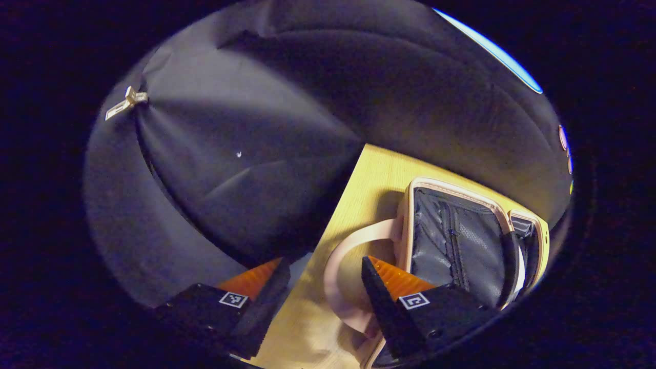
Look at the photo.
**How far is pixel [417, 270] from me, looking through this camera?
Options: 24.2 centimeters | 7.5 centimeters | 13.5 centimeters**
13.5 centimeters

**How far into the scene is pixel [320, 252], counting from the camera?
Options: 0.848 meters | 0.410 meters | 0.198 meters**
0.198 meters

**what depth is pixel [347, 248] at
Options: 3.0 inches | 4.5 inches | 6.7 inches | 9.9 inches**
6.7 inches

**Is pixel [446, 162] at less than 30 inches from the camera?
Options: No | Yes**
Yes

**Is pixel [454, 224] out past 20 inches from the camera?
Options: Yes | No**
No

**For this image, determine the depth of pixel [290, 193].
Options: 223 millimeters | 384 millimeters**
384 millimeters

